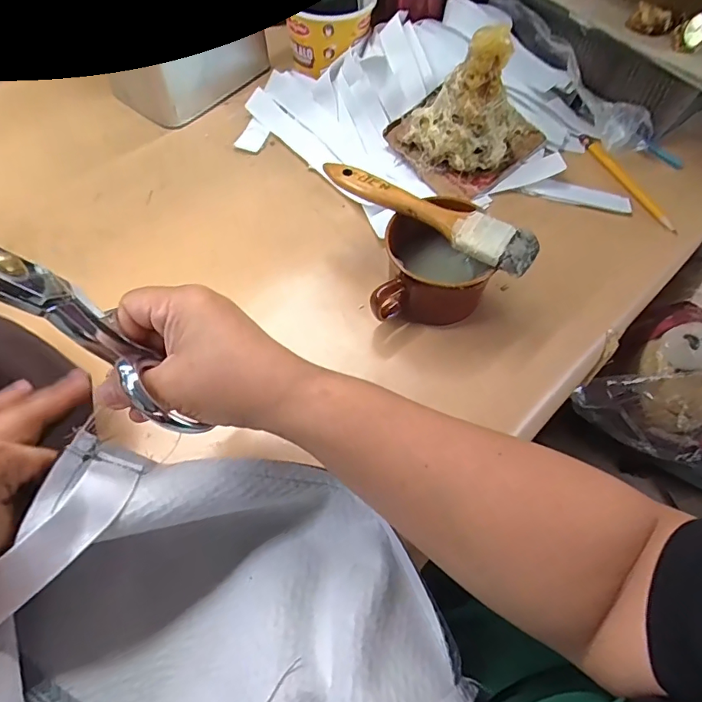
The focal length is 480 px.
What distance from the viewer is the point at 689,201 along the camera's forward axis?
48.2 centimetres

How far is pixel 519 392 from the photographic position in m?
0.363

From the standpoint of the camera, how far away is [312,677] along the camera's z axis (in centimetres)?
23.9

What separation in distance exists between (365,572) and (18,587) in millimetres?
173

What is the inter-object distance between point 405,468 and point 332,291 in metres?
0.222

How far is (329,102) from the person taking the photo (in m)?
0.495

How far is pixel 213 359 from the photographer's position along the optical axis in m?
0.228

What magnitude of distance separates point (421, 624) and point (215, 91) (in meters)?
0.528

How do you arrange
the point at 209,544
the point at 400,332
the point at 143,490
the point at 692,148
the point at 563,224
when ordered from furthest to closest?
the point at 692,148 > the point at 563,224 > the point at 400,332 > the point at 209,544 > the point at 143,490

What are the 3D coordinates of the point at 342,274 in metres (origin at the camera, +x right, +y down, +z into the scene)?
(-0.008, -0.067, 0.423)

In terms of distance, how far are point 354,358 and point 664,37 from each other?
1.296ft

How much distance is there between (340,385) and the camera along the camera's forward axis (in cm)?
24.0

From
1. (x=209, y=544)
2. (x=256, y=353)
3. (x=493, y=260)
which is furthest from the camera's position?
(x=493, y=260)

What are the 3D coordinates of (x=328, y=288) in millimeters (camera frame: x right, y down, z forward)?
(-20, -54, 418)

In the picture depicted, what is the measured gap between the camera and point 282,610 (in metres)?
0.263

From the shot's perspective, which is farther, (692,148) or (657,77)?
(692,148)

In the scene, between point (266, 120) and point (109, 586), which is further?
point (266, 120)

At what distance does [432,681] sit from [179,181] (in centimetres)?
44.7

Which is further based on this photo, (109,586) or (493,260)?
(493,260)

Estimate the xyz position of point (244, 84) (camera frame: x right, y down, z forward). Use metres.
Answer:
(-0.119, -0.296, 0.536)

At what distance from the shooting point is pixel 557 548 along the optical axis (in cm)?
21.4

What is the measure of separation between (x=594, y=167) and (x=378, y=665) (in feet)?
1.616

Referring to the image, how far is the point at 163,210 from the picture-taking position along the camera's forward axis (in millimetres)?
447
